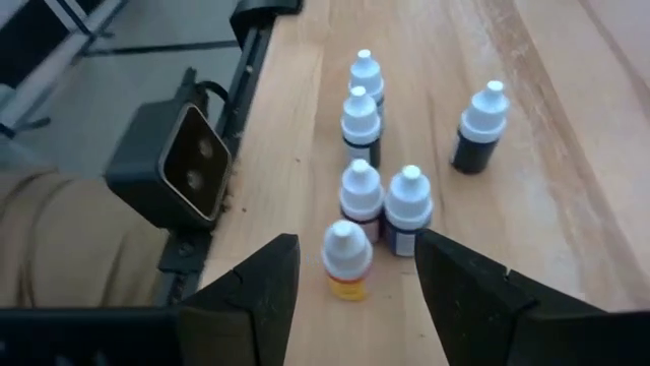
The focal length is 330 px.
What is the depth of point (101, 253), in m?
0.441
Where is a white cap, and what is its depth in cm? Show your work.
Location: (483, 115)
Edges: (471, 141), (503, 88)
Size in pixels = √((503 - 471)² + (141 - 88)²) = 62 px
True size ≈ 2.5 cm
Depth = focal length · true size / size in pixels = 330 · 2.5 / 62 = 13.3 cm
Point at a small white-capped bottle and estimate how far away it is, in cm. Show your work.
Location: (362, 189)
Edges: (339, 201), (382, 201)
Size in pixels = 382 - 339 = 43 px
True size ≈ 1.6 cm
Depth = focal length · true size / size in pixels = 330 · 1.6 / 43 = 12.3 cm
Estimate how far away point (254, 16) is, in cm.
28.0
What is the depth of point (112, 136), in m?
1.530
